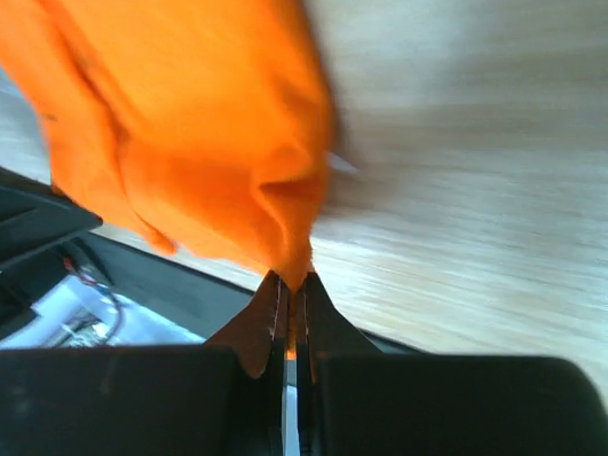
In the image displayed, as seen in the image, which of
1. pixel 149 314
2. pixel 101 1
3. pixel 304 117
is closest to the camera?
pixel 304 117

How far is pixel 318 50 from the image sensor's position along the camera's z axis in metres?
0.111

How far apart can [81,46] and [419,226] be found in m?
0.148

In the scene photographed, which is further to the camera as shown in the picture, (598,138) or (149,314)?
(149,314)

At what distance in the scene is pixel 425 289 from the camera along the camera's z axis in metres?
0.158

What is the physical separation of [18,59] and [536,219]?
237 millimetres

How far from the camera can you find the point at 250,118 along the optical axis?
0.140 m

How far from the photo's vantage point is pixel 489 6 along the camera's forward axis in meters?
0.081

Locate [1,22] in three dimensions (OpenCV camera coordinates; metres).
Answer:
(-0.138, -0.094, 0.200)

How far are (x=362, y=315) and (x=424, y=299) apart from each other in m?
0.045

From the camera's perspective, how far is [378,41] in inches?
3.91

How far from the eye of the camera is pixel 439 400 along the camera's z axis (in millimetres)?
32

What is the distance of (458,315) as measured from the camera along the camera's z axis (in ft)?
0.516

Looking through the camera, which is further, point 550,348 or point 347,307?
point 347,307

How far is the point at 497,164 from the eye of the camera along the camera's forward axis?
104 mm

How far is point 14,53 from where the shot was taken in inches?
8.42

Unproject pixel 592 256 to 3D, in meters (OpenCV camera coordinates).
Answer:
(0.069, 0.007, 0.106)

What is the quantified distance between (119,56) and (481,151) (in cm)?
13.0

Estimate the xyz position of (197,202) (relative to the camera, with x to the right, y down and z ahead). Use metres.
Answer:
(-0.041, -0.010, 0.174)

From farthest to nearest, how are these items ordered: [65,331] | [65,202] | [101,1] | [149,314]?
[65,331], [149,314], [65,202], [101,1]

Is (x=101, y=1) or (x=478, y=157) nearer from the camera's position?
(x=478, y=157)

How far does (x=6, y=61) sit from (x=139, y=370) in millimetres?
258
